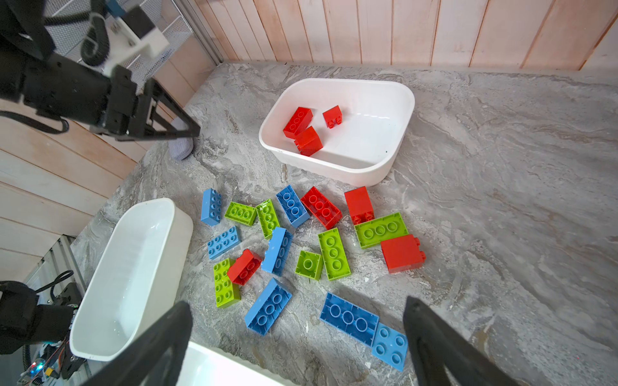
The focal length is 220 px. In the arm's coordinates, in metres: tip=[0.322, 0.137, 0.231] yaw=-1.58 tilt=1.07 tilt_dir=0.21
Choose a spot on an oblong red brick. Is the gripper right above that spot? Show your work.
Oblong red brick: at (321, 207)
Where the gripper would land: (356, 325)
Error right in the picture ≈ -0.032 m
Error up in the picture ≈ 0.154 m
Picture right, in the arm's axes = (cos(yaw), sin(yaw)) = (cos(-1.58), sin(-1.58)) = (-0.009, -1.000)
Picture up, in the arm's axes = (-sin(yaw), cos(yaw)) = (1.000, -0.009)
Move = error right × picture right + error up × picture up = -0.032 × (-0.009, -1.000) + 0.154 × (1.000, -0.009) = (0.154, 0.031) m
Goal = tip + move = (0.322, 0.137) + (0.154, 0.031) = (0.476, 0.168) m
Distance to move = √(0.154² + 0.031²) = 0.157 m
Lined up (within 0.02 m)? 0.157 ≥ 0.02, so no
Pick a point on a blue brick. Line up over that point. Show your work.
Blue brick: at (292, 206)
Where the gripper would land: (356, 325)
Error right in the picture ≈ -0.078 m
Error up in the picture ≈ 0.161 m
Picture right, in the arm's axes = (cos(yaw), sin(yaw)) = (cos(-1.58), sin(-1.58)) = (-0.009, -1.000)
Picture up, in the arm's axes = (-sin(yaw), cos(yaw)) = (1.000, -0.009)
Move = error right × picture right + error up × picture up = -0.078 × (-0.009, -1.000) + 0.161 × (1.000, -0.009) = (0.162, 0.077) m
Goal = tip + move = (0.322, 0.137) + (0.162, 0.077) = (0.484, 0.214) m
Distance to move = √(0.162² + 0.077²) = 0.179 m
Lined up to begin with (within 0.02 m)? 0.179 ≥ 0.02, so no
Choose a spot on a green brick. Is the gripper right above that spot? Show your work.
Green brick: at (225, 284)
Where the gripper would land: (356, 325)
Error right in the picture ≈ -0.194 m
Error up in the picture ≈ 0.056 m
Picture right, in the arm's axes = (cos(yaw), sin(yaw)) = (cos(-1.58), sin(-1.58)) = (-0.009, -1.000)
Picture up, in the arm's axes = (-sin(yaw), cos(yaw)) = (1.000, -0.009)
Move = error right × picture right + error up × picture up = -0.194 × (-0.009, -1.000) + 0.056 × (1.000, -0.009) = (0.058, 0.193) m
Goal = tip + move = (0.322, 0.137) + (0.058, 0.193) = (0.380, 0.330) m
Distance to move = √(0.058² + 0.193²) = 0.202 m
Lined up (within 0.02 m)? 0.202 ≥ 0.02, so no
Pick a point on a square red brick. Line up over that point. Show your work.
Square red brick: at (403, 253)
Where the gripper would land: (356, 325)
Error right in the picture ≈ 0.067 m
Error up in the picture ≈ 0.068 m
Picture right, in the arm's axes = (cos(yaw), sin(yaw)) = (cos(-1.58), sin(-1.58)) = (-0.009, -1.000)
Picture up, in the arm's axes = (-sin(yaw), cos(yaw)) = (1.000, -0.009)
Move = error right × picture right + error up × picture up = 0.067 × (-0.009, -1.000) + 0.068 × (1.000, -0.009) = (0.067, -0.068) m
Goal = tip + move = (0.322, 0.137) + (0.067, -0.068) = (0.389, 0.069) m
Distance to move = √(0.067² + (-0.068)²) = 0.095 m
Lined up to begin with (within 0.02 m)? 0.095 ≥ 0.02, so no
